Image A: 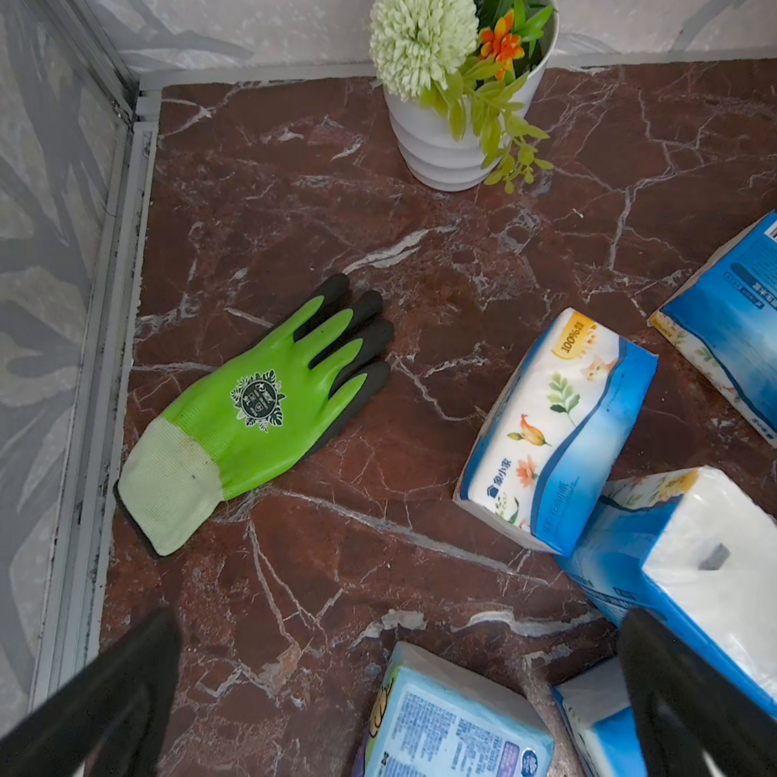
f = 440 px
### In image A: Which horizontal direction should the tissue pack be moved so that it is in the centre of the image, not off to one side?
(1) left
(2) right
(1)

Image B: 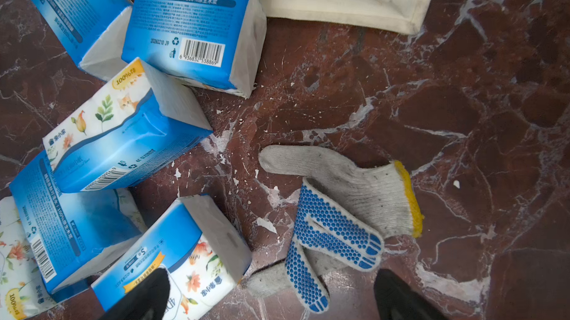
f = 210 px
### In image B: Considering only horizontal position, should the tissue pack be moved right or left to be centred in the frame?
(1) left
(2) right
(2)

